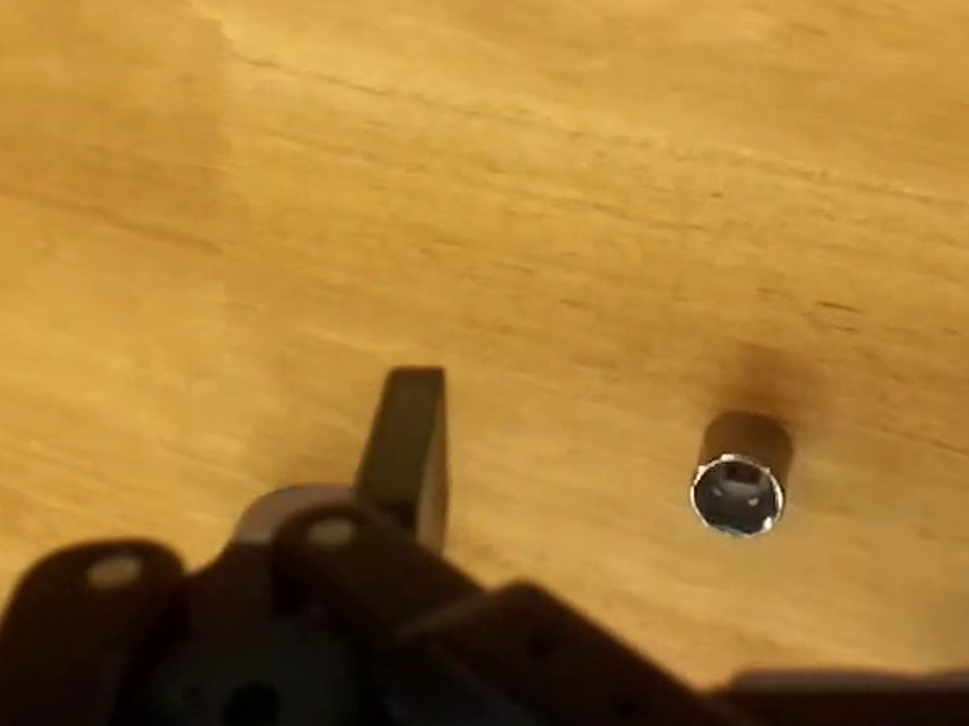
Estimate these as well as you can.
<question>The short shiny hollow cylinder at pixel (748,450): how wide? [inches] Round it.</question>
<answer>Just about 1 inch.</answer>
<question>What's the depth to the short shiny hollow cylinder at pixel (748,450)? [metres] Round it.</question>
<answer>It's roughly 0.34 metres from the lens.</answer>
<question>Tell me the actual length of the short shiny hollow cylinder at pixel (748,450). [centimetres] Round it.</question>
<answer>Approximately 4 centimetres.</answer>
